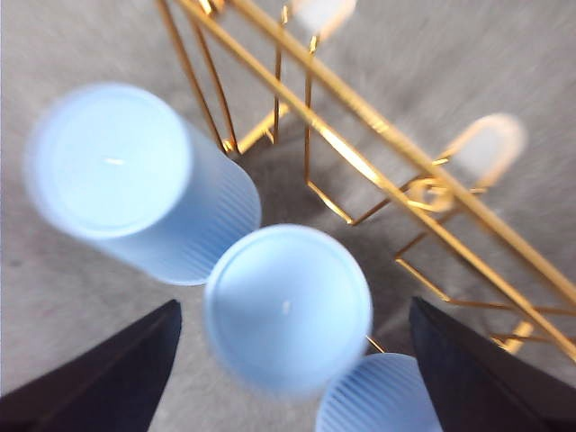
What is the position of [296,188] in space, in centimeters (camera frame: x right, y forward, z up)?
(0.1, 29.3, 1.9)

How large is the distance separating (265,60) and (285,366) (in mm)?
248

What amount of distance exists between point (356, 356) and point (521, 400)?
63mm

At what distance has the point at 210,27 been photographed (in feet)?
0.472

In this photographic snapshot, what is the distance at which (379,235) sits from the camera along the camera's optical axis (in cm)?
28.4

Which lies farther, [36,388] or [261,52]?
[261,52]

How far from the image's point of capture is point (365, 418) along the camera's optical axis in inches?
6.68

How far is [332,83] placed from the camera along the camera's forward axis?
137 mm

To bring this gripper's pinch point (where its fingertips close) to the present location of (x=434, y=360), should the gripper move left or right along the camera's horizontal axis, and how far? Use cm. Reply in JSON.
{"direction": "right", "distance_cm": 3.5}

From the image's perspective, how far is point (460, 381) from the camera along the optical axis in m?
0.092

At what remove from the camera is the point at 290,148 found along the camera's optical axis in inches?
11.74

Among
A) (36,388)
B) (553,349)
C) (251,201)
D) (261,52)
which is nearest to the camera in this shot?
(36,388)

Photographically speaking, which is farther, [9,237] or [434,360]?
[9,237]

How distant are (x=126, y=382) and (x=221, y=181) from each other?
92mm

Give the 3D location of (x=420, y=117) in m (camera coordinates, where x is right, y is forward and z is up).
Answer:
(0.093, 0.302, 0.072)

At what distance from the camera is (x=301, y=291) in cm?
13.4

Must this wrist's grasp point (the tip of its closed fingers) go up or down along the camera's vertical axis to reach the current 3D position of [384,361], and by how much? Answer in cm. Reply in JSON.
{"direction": "down", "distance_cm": 3.8}

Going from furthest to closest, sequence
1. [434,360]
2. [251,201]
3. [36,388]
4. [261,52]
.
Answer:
1. [261,52]
2. [251,201]
3. [434,360]
4. [36,388]

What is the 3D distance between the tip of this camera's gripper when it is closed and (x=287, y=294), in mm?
12

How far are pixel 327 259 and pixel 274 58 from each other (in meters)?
0.224

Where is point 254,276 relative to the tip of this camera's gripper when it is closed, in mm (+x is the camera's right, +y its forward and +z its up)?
(-15, 12, 9)

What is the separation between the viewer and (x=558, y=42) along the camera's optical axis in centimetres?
31.2

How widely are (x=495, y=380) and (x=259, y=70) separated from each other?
0.126 meters

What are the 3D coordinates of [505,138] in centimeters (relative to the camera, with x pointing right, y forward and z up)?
(7.7, 15.0, 2.8)

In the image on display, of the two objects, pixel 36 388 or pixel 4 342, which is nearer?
pixel 36 388

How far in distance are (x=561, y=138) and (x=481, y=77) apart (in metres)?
0.072

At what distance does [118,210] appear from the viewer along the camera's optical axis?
13.6 centimetres
